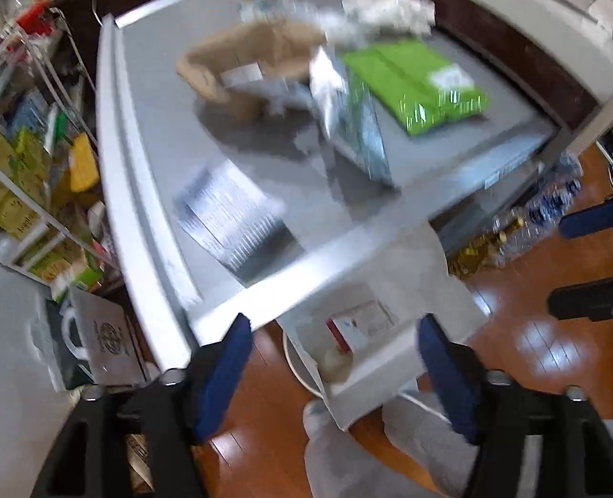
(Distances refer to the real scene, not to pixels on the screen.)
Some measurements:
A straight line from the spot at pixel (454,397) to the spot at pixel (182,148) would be 0.22 m long.
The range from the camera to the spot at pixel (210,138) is 0.20 m.
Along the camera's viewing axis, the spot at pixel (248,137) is 0.20 m out.
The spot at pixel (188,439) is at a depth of 0.06 m.
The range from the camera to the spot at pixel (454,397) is 0.07 m.
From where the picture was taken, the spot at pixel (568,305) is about 0.11 m away.
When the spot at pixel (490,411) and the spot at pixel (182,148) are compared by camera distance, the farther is the spot at pixel (182,148).
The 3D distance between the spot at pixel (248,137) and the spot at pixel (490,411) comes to 0.20 m.
